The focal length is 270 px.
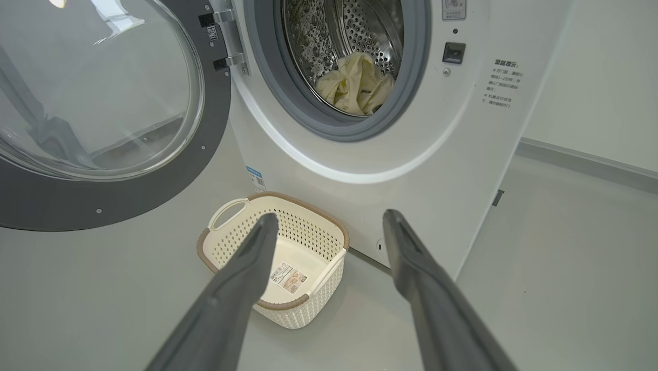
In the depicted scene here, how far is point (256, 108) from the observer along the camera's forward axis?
1.855 feet

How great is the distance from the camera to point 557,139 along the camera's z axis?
2.537ft

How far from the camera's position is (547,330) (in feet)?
1.598

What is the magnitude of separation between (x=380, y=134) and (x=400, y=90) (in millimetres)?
83

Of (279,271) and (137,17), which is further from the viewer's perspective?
(279,271)

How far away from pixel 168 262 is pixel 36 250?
43.8 cm

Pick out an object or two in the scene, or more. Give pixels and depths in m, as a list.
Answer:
- pale wall (606, 88): 0.648 m
- steel drum (359, 22): 0.639 m

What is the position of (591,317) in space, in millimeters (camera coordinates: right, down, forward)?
(515, 259, 496)

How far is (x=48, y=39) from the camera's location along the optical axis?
1.049ft

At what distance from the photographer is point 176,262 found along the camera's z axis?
67.3 centimetres

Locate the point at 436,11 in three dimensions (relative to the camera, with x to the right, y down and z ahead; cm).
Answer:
(11.5, -18.5, 27.9)

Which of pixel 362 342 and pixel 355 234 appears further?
pixel 355 234

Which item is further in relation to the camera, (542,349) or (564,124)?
(564,124)

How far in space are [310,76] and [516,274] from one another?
626 mm

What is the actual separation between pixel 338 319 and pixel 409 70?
1.531ft

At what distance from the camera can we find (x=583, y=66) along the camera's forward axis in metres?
0.649

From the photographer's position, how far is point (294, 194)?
65.6 centimetres

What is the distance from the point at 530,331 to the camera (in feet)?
1.604
